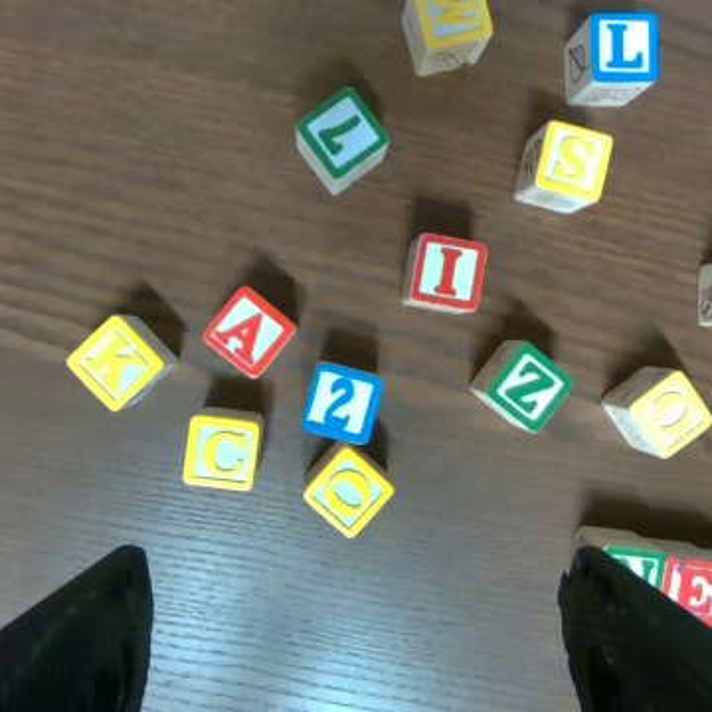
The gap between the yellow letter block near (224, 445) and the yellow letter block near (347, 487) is 2.3 cm.
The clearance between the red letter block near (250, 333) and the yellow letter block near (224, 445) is 1.6 cm.
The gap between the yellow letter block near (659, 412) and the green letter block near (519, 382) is 2.4 cm.
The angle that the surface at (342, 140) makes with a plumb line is 88 degrees.
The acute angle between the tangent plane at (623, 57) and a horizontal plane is 1 degree.
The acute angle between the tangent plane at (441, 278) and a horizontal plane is 1 degree.
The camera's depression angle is 86 degrees.
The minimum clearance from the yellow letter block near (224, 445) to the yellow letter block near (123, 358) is 2.2 cm.
